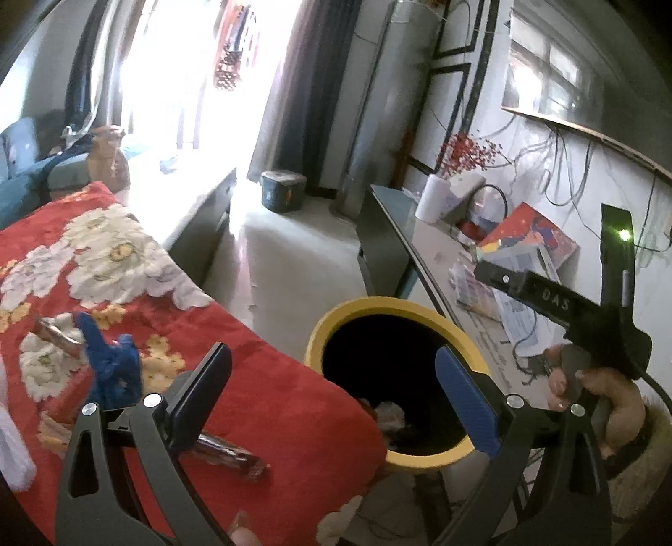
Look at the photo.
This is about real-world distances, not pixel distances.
What distance separates the point at x=474, y=176 from the point at x=430, y=196?
roughly 280 millimetres
From the yellow-rimmed trash bin @ x=420, y=464, how far is the point at x=297, y=336?
roughly 794 millimetres
From this vantage point, how far off is the brown wrapper @ x=235, y=456?
roughly 123 millimetres
Can you tell how far the red floral blanket @ x=126, y=273 is from the camera?
roughly 227 millimetres
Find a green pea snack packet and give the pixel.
This photo doesn't show any green pea snack packet.
